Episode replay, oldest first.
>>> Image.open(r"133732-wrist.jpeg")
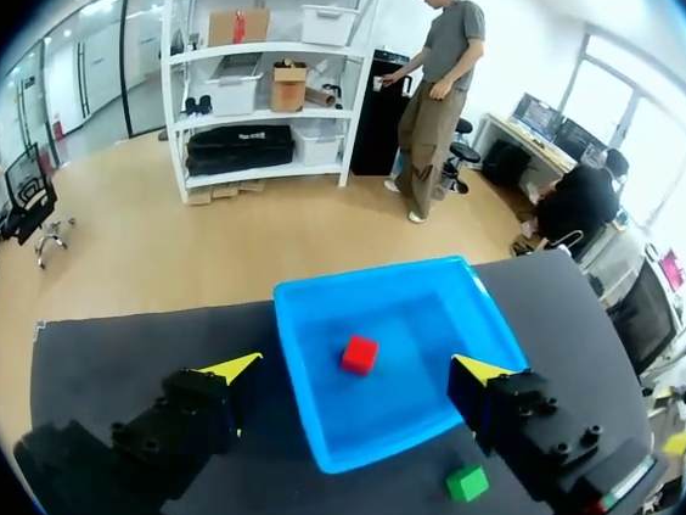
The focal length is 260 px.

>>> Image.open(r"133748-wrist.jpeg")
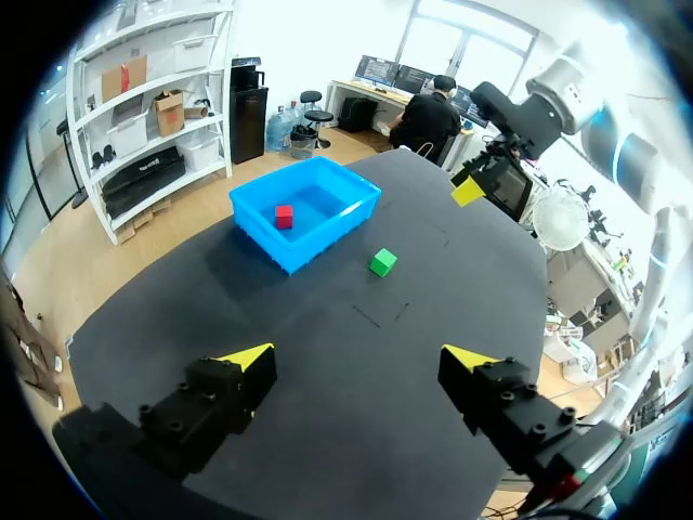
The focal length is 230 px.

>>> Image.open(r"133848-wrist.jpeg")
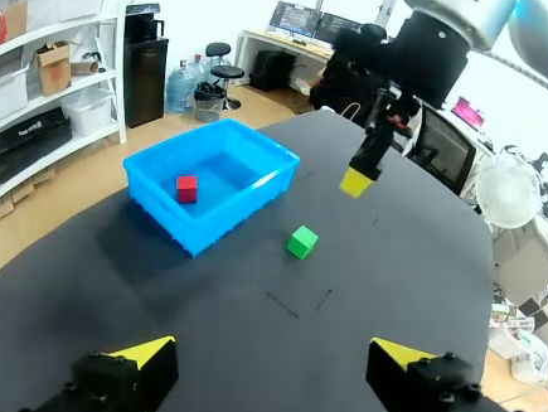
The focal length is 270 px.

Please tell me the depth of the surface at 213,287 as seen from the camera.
About 0.31 meters.

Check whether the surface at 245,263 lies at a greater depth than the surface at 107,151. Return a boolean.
False

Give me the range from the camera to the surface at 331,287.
About 0.35 meters.

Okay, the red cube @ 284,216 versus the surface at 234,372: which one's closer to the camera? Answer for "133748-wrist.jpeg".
The surface at 234,372.

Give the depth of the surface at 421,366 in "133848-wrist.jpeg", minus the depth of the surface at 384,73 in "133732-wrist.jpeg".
-1.33 meters.

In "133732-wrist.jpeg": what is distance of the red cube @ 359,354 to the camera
About 0.23 meters.

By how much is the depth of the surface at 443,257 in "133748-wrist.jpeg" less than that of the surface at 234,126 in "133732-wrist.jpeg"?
1.02 meters.

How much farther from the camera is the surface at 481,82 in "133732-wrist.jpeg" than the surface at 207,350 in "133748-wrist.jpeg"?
1.42 meters.

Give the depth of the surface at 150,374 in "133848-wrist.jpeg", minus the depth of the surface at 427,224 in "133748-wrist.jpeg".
-0.43 meters.

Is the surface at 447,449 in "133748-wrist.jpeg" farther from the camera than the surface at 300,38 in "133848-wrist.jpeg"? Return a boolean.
False

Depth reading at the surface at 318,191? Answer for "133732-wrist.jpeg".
About 1.68 meters.

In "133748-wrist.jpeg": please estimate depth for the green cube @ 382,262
About 0.36 meters.

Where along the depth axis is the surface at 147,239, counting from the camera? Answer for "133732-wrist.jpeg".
About 1.20 meters.

